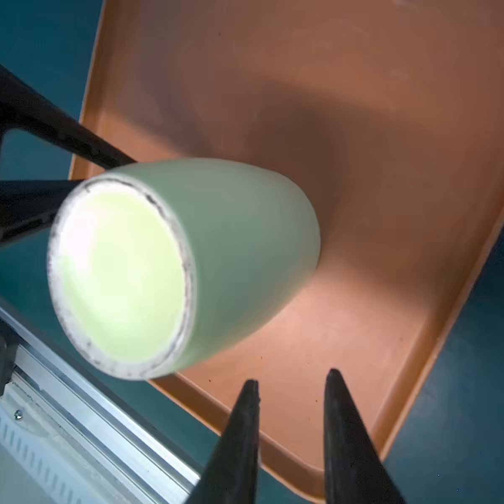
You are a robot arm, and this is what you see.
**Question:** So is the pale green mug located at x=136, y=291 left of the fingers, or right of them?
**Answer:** left

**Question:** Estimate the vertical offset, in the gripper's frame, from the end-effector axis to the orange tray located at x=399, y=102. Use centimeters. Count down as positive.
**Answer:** -7.9

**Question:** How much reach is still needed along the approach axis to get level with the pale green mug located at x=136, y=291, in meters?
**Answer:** 0.008

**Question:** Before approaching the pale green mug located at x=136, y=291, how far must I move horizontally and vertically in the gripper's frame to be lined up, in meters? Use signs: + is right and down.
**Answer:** (-0.044, -0.034)

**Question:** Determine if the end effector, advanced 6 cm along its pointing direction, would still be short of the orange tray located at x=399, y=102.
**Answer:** Yes

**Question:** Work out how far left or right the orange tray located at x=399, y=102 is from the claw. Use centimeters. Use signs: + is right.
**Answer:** +6.5

